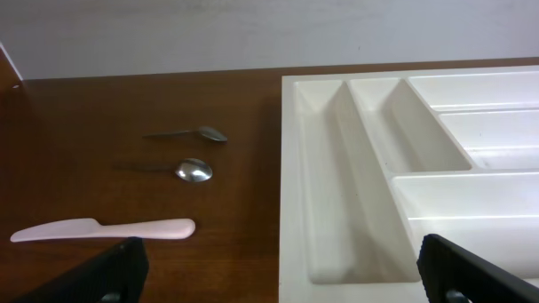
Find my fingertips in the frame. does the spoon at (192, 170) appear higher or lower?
higher
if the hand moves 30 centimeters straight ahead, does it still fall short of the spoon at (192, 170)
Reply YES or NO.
NO
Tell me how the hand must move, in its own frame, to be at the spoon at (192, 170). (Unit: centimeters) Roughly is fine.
11 centimeters left, 9 centimeters down and 21 centimeters forward
